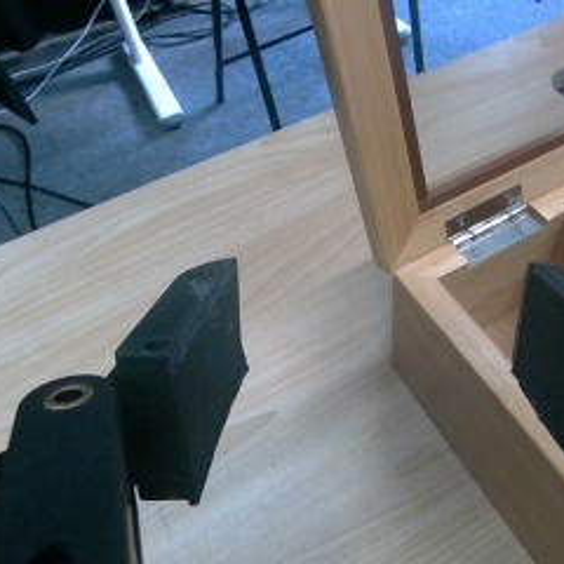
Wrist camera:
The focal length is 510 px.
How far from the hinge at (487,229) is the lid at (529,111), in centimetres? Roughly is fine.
My estimate is 6 centimetres.

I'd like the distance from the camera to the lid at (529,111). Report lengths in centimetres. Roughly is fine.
It's about 22 centimetres away.

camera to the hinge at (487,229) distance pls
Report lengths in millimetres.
I'd estimate 204 millimetres.

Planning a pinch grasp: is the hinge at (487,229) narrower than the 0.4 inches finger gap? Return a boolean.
false

